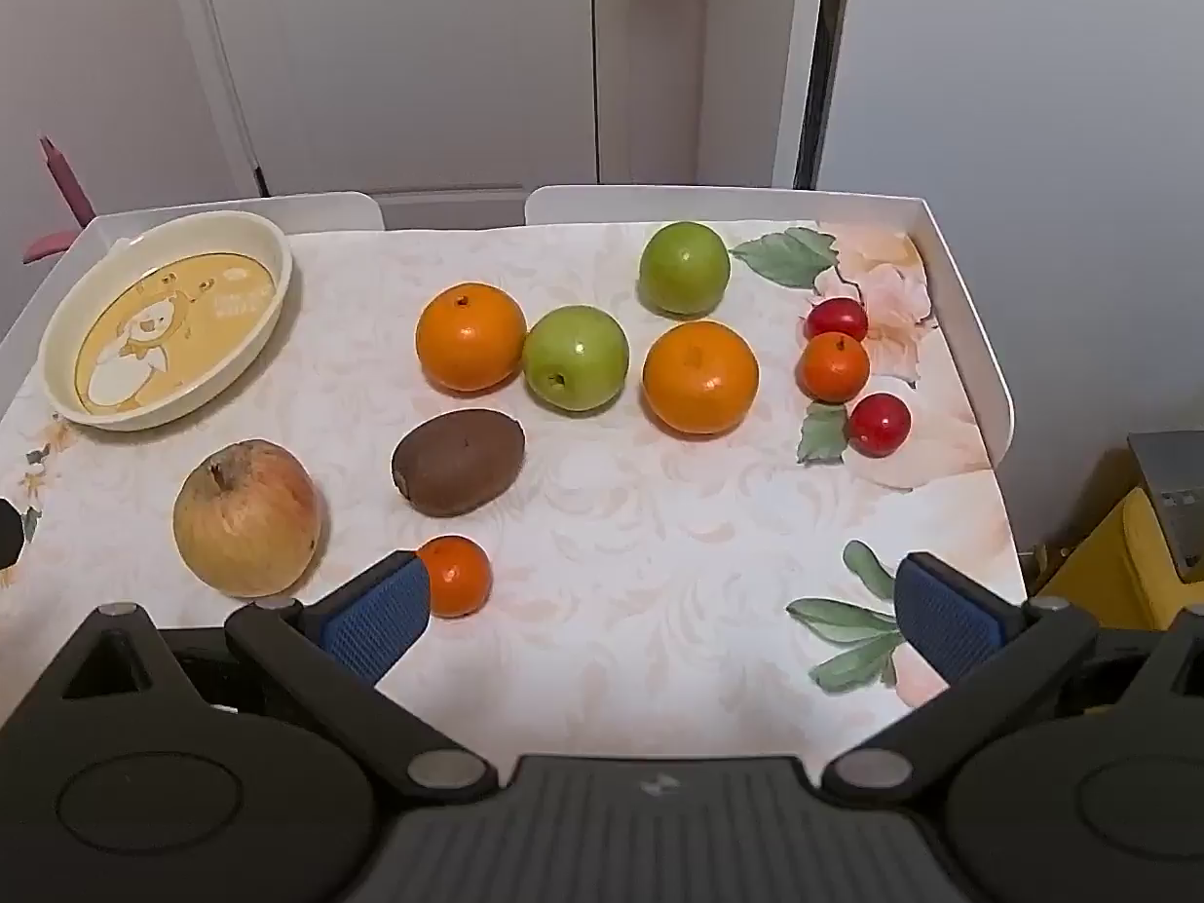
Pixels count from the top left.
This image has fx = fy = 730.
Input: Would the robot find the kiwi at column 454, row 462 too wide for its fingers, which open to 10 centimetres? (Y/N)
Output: N
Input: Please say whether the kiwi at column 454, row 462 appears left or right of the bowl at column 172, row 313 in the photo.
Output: right
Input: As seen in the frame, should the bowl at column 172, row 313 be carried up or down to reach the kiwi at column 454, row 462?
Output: down
